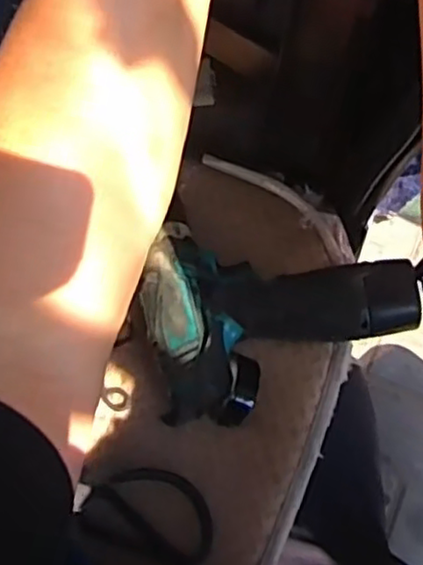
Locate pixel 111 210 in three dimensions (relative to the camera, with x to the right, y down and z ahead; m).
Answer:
(-0.040, -0.028, 0.263)

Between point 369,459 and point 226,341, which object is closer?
point 226,341

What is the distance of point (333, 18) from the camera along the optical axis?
37.0cm

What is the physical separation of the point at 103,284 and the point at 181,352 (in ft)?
0.672

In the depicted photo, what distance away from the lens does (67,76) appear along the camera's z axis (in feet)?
0.790

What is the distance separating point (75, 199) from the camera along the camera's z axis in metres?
0.254

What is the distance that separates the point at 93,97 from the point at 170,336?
260 mm

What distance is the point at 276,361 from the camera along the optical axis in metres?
0.501

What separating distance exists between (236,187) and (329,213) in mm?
82

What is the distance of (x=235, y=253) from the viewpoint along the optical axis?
53.1cm

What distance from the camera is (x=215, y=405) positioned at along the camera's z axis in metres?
0.475

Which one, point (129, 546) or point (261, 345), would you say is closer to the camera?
point (129, 546)

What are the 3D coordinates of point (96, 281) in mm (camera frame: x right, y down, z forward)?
(-46, -1, 273)

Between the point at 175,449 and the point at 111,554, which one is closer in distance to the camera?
the point at 111,554

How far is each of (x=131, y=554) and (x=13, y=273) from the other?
0.259 metres

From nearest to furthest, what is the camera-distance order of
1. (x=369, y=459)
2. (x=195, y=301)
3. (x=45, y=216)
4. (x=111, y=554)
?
(x=45, y=216) < (x=111, y=554) < (x=195, y=301) < (x=369, y=459)

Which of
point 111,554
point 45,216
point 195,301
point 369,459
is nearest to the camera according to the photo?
point 45,216

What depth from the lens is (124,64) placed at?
245 mm

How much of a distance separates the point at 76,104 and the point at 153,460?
12.37 inches

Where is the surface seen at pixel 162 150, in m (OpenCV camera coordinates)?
(-0.020, -0.054, 0.270)

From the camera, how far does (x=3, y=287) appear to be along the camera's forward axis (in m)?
0.259

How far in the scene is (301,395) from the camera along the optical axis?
488mm

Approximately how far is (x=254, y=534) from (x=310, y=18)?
33.0 cm
